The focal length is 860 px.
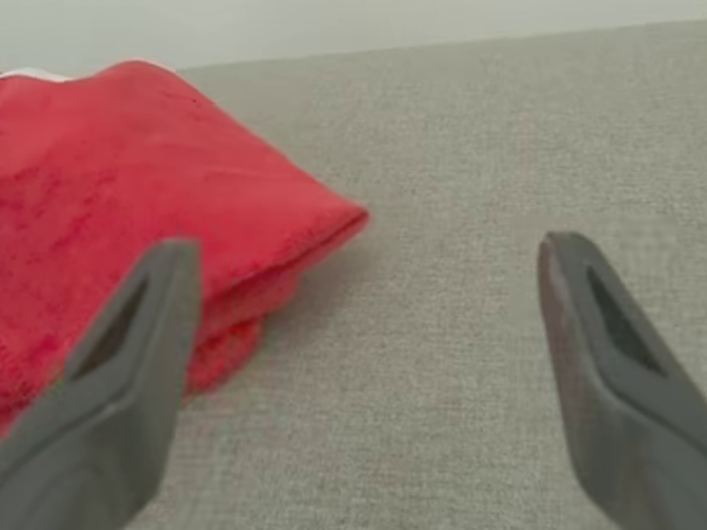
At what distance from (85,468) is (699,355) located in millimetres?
188

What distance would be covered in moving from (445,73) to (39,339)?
0.801 ft

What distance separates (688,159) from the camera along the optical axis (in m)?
0.296

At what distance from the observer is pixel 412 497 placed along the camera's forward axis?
0.215 metres

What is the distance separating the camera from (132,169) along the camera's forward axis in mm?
235

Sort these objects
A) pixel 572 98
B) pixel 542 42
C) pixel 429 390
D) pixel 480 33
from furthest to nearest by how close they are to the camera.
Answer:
pixel 480 33 → pixel 542 42 → pixel 572 98 → pixel 429 390

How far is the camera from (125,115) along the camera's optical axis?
0.250 metres

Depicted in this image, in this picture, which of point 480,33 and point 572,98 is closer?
point 572,98

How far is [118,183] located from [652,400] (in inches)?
7.07

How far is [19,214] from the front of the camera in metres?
0.222

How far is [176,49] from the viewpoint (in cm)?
66.9

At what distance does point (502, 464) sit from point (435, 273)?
7.3 cm

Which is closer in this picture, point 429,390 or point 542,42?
point 429,390

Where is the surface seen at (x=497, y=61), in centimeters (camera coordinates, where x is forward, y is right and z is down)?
(40.6, 7.1, -9.9)

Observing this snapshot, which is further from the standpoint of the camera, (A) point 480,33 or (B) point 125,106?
(A) point 480,33

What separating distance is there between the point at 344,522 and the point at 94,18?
562 mm

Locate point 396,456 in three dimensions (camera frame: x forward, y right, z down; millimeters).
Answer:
(225, 11, 49)

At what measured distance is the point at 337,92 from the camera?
1.319ft

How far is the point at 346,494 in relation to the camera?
22.0cm

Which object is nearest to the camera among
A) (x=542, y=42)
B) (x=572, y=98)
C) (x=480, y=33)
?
(x=572, y=98)

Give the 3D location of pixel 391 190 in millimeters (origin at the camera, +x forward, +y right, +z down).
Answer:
(314, 14, -28)

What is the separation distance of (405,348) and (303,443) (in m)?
0.041

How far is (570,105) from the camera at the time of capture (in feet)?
1.140
